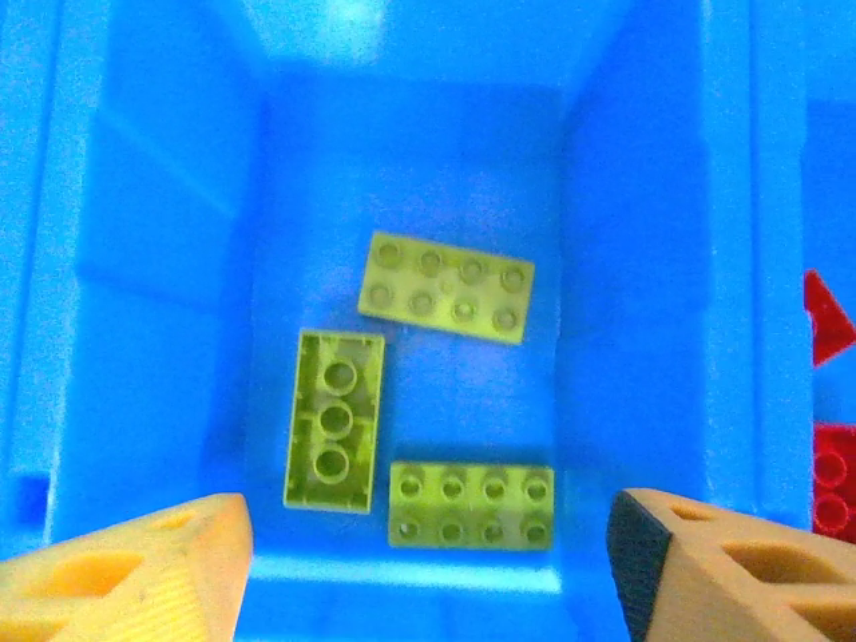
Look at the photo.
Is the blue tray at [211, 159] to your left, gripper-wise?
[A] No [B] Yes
[B] Yes

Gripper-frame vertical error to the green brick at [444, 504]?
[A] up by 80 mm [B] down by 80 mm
[B] down by 80 mm

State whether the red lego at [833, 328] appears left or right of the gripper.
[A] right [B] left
[A] right

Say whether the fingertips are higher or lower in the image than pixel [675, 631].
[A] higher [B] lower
[A] higher

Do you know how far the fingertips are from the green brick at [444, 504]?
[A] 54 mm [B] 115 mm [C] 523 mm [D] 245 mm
[B] 115 mm

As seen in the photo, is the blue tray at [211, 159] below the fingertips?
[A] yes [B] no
[B] no

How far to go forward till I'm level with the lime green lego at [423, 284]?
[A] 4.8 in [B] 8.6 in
[A] 4.8 in

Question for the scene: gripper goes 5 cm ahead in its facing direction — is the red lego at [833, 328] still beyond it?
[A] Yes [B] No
[A] Yes

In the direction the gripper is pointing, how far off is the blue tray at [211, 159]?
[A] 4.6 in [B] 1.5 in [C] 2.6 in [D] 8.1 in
[A] 4.6 in

